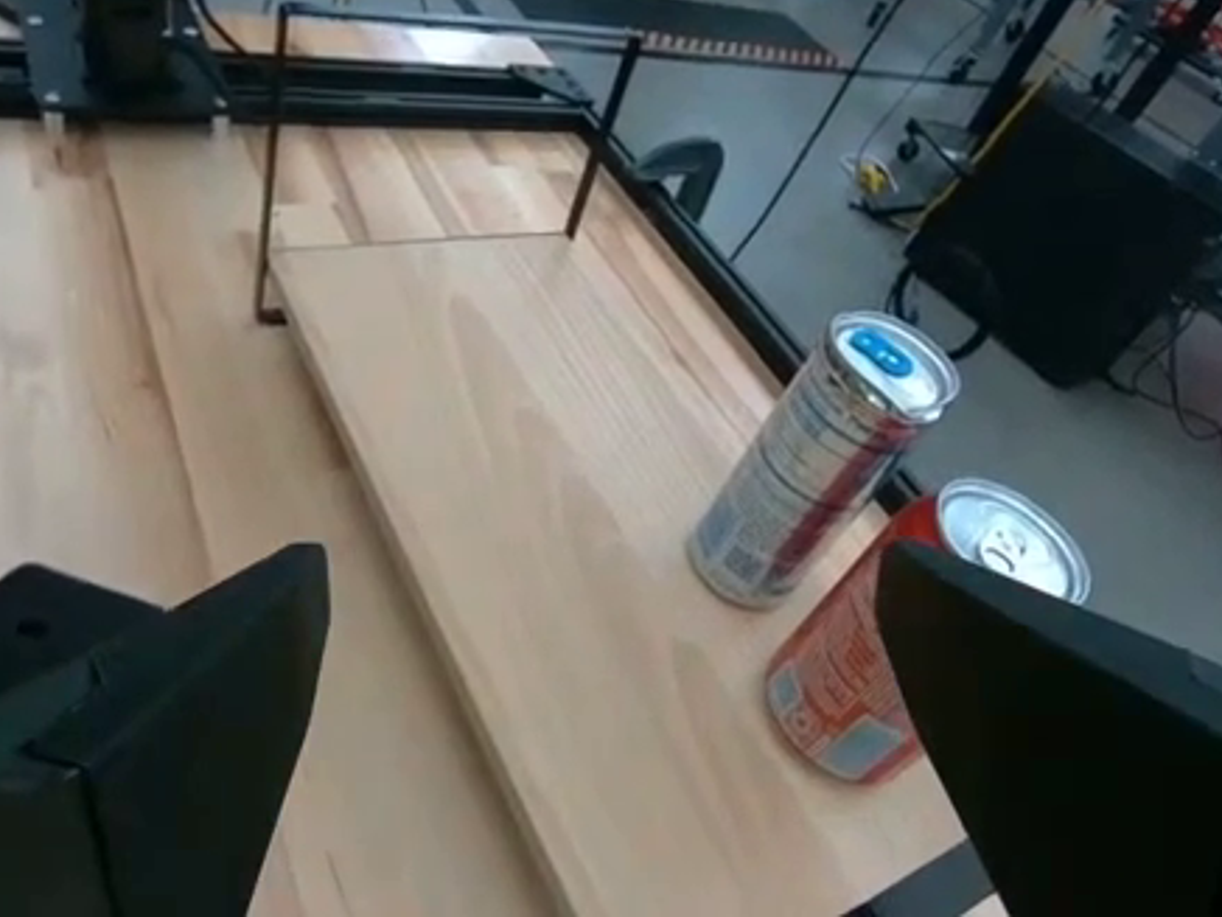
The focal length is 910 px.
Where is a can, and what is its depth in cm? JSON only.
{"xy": [875, 385], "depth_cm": 32.4}
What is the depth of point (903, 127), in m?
3.463
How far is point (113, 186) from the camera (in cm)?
57.3
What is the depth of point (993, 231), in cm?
236.2
